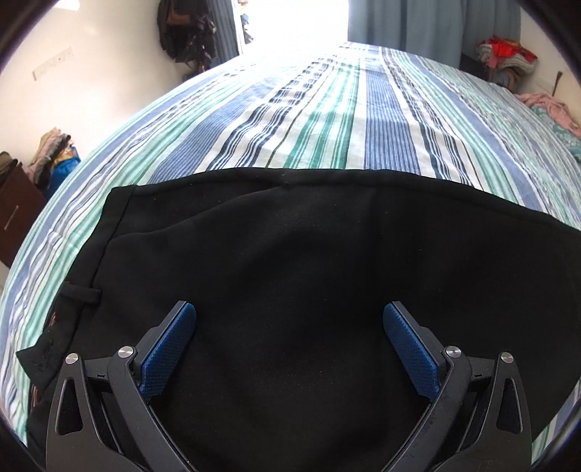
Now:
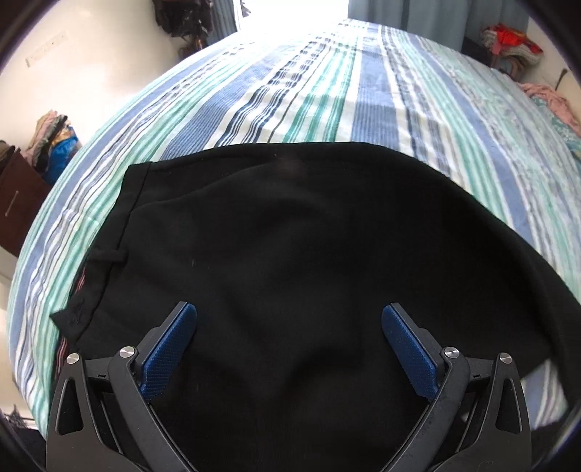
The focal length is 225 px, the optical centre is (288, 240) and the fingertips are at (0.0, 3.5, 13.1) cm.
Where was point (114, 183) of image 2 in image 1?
[99, 206]
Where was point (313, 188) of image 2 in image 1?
[323, 212]
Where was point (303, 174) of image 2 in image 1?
[311, 196]
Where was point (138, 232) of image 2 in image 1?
[113, 265]
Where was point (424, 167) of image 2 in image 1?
[449, 187]
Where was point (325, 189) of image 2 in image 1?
[339, 213]
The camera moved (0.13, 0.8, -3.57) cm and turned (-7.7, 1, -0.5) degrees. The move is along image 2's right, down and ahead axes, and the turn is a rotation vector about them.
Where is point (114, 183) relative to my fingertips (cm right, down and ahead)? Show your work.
Same point in image 1: (99, 206)
Lens distortion: too large to triangulate
Depth by eye ≈ 20.1 cm
Right of the camera ≈ -20.7 cm
Down from the camera ≈ -6.7 cm
From the fingertips = (right, down, depth) − fingertips = (-20.7, -6.7, 20.1) − (0.0, 3.5, 13.1) = (-20.7, -10.2, 7.0) cm
Is that point where the fingertips would close? no
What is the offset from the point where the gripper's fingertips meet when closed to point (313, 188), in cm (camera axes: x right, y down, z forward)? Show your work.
Same point in image 1: (323, 212)
Lens distortion: small
With the camera's turn undone = (323, 212) rotated by (7.7, -1, 0.5) degrees = (320, 181)
Parallax in x = 320 − 313 = 7 px, too small to triangulate
Depth by eye ≈ 15.5 cm
Right of the camera = (x − centre x) × depth / focal length = (313 − 288) × 15.5 / 225 = 1.7 cm
Down from the camera = (y − centre y) × depth / focal length = (188 − 240) × 15.5 / 225 = -3.6 cm
From the fingertips = (right, down, depth) − fingertips = (1.7, -3.6, 15.5) − (0.0, 3.5, 13.1) = (1.7, -7.1, 2.4) cm
Is that point where the fingertips would close? no
